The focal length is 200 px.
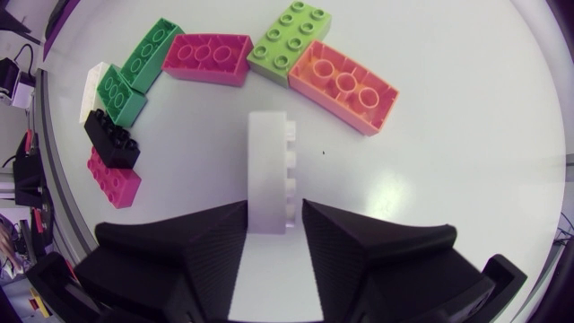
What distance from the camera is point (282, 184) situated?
0.316 feet

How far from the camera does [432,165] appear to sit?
121mm

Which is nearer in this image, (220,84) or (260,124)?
(260,124)

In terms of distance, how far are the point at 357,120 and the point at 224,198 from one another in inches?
3.94

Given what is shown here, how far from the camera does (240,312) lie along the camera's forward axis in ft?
0.416

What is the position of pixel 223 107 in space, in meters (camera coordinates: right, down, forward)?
(-0.040, -0.031, 0.140)

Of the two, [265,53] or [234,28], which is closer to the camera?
[265,53]

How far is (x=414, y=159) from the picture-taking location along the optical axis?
0.123 meters

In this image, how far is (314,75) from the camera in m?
0.116

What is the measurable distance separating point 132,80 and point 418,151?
0.233 metres

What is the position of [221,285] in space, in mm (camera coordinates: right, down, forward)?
(-22, 51, 63)

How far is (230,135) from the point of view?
13.8 cm

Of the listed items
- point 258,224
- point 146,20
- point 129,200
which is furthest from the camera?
point 146,20

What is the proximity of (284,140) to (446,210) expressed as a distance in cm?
14.1

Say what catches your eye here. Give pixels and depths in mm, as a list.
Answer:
- long white brick (267, 170): 97 mm
- red brick (207, 57): 121 mm
- lime brick (289, 40): 115 mm
- orange brick (345, 85): 116 mm

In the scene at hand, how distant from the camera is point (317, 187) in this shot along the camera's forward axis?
0.424 ft

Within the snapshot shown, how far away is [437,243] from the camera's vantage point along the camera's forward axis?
0.036 m

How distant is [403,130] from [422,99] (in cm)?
3.4
